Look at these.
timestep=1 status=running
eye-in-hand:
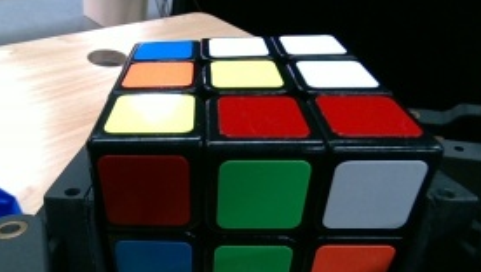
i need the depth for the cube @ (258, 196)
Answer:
The cube @ (258, 196) sits about 2.8 inches away.
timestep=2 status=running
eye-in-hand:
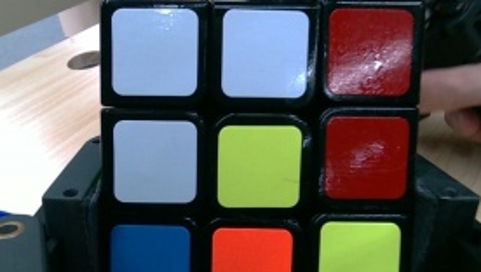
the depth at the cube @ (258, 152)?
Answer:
Looks like 3.1 inches.
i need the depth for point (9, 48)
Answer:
Roughly 80.0 inches from the viewpoint.
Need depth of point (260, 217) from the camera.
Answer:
Depth: 3.1 inches.
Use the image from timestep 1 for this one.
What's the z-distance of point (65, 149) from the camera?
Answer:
Roughly 12.1 inches.
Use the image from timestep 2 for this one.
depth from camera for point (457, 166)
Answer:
Looks like 10.7 inches.
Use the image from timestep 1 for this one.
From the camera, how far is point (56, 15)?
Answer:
About 85.1 inches from the camera.
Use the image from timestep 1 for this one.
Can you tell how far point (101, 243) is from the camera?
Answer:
Approximately 3.0 inches.
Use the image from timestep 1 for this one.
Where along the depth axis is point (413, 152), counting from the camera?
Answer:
Point (413, 152) sits about 2.7 inches away.
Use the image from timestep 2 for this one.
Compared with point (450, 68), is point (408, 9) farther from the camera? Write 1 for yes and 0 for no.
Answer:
0
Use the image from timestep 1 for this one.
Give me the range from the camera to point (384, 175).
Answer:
Its depth is about 2.8 inches.
